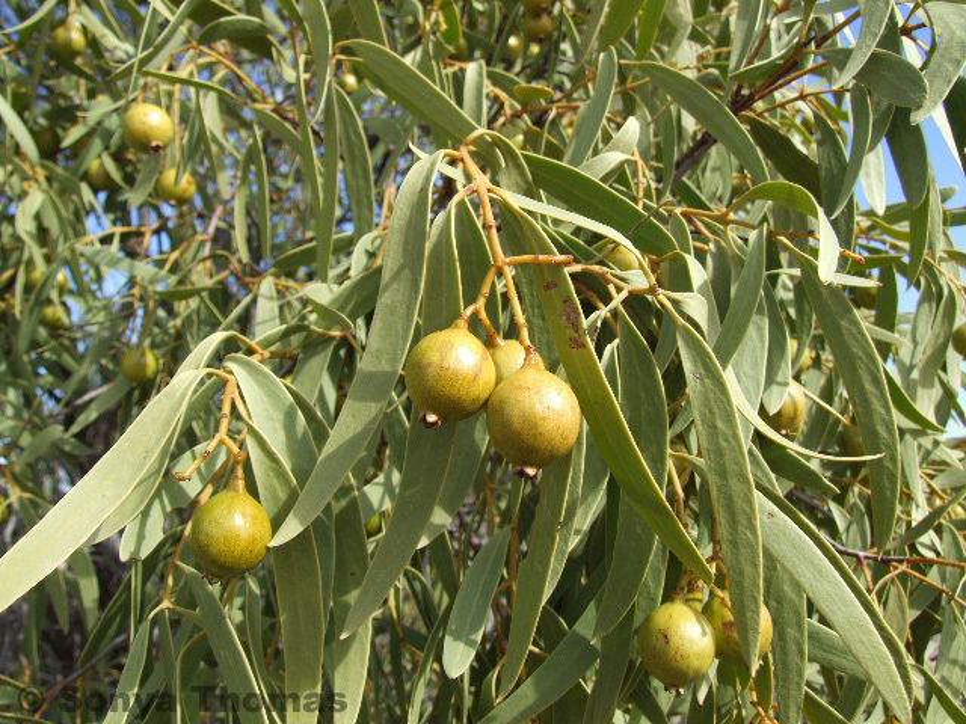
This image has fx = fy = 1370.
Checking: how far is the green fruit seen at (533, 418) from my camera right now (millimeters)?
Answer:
The z-distance from the camera to the green fruit seen at (533, 418) is 285 millimeters.
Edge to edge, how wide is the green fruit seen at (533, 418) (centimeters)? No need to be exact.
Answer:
The true width of the green fruit seen at (533, 418) is 2 centimeters.
